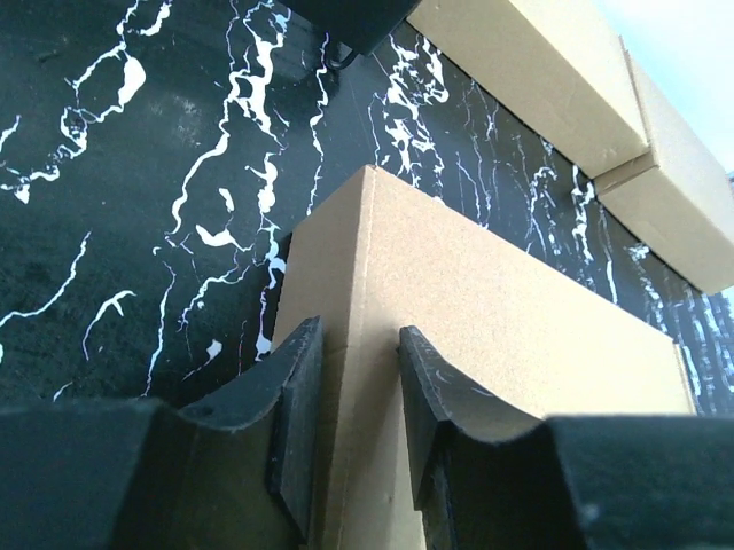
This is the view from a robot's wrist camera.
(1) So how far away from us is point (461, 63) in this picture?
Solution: 373 mm
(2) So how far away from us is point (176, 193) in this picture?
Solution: 186 mm
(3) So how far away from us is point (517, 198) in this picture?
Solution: 360 mm
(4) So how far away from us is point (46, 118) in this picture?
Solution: 164 mm
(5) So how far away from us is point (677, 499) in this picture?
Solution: 34 mm
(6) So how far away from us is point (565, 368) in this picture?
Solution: 206 mm
